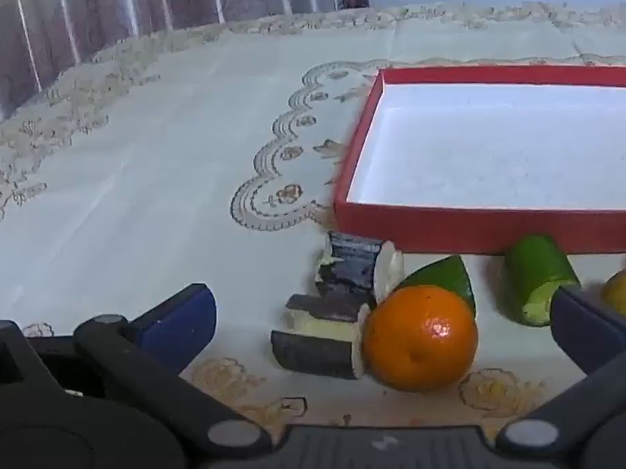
I'm about to grab the small orange seen at x=422, y=334. How wide is it? Roughly is fine.
0.04 m.
I want the one farther from the camera, the cream embroidered cloth or the small orange seen at x=422, y=334.
The cream embroidered cloth.
